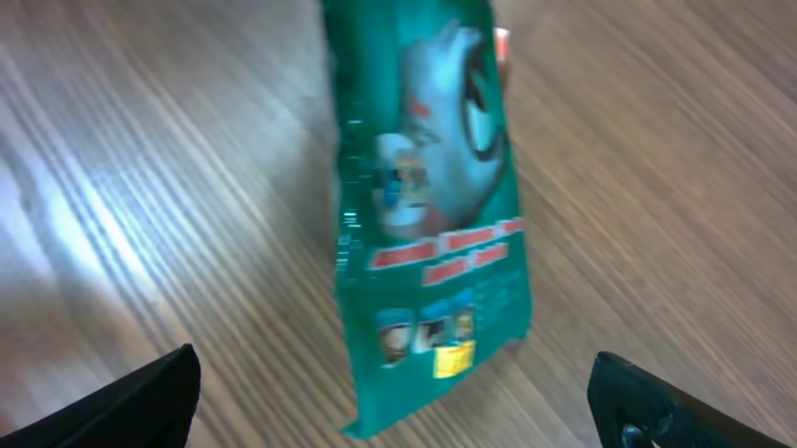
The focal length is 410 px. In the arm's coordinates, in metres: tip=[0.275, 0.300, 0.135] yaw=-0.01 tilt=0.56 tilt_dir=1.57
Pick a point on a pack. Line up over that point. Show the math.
Pack: at (432, 291)
Going straight down, the gripper lands at: (395, 340)
Offset right in the picture: about 0.014 m
Offset up in the picture: about 0.016 m
Picture right, in the arm's axes = (cos(yaw), sin(yaw)) = (cos(-0.01), sin(-0.01)) = (1.000, -0.010)
Picture up, in the arm's axes = (-sin(yaw), cos(yaw)) = (0.010, 1.000)
Move = offset right * picture right + offset up * picture up = 0.014 * (1.000, -0.010) + 0.016 * (0.010, 1.000) = (0.014, 0.016) m
New position = tip + move = (0.275, 0.300) + (0.014, 0.016) = (0.289, 0.316) m
Length of the move = sqrt(0.014^2 + 0.016^2) = 0.021 m
Lined up before moving (within 0.02 m)? 0.021 >= 0.02, so no
